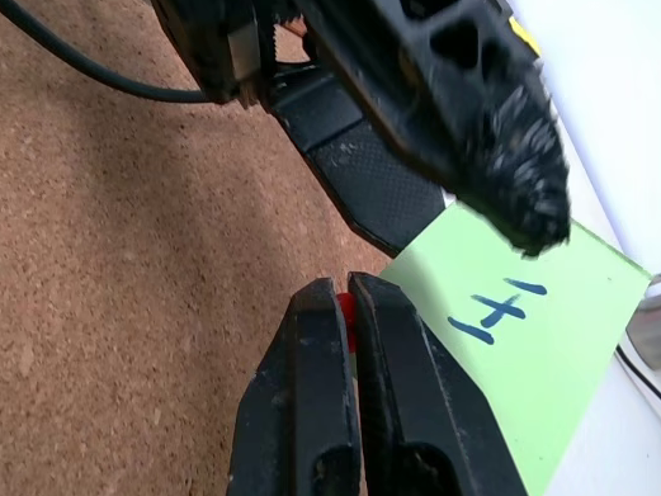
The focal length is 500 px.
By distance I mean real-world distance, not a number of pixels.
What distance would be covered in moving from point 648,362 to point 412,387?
1.809 feet

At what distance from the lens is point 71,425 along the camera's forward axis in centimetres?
13.1

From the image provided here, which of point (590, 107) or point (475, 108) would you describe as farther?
point (590, 107)

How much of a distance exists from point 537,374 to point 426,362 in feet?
0.172

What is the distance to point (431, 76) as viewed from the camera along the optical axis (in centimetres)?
7.2

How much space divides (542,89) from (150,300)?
0.437ft

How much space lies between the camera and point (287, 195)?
0.234m

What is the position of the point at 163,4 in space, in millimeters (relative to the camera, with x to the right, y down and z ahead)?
(-39, -57, 112)

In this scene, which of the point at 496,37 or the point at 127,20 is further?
the point at 127,20

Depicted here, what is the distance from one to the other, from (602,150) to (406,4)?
0.731 metres

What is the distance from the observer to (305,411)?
2.47 inches

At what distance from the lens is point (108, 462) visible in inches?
5.28

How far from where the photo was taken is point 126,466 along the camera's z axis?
137mm

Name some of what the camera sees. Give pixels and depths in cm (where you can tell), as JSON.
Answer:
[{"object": "red pushpin", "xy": [344, 308]}, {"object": "green note", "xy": [529, 341], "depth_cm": 11.7}]

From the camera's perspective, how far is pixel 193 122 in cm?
21.2

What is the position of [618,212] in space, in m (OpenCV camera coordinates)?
(0.377, -0.047, 0.679)

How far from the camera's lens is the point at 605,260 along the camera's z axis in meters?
0.132

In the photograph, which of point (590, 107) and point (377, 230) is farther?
point (590, 107)
